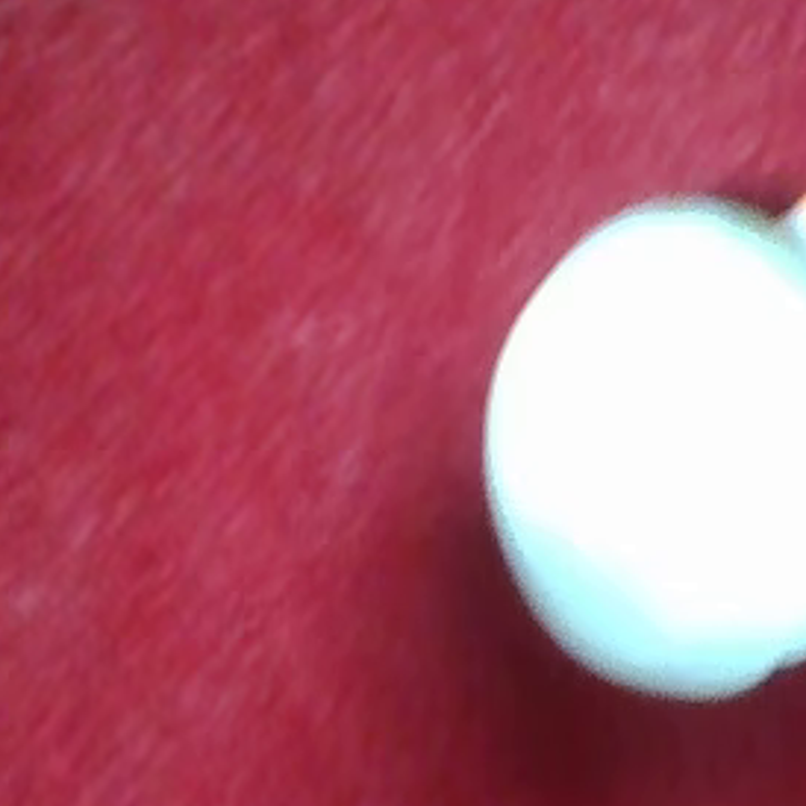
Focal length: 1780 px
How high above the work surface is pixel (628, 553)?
1.2 inches

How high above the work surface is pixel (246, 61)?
0.0 inches

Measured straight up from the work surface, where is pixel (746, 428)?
1.3 inches

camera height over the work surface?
7.5 inches

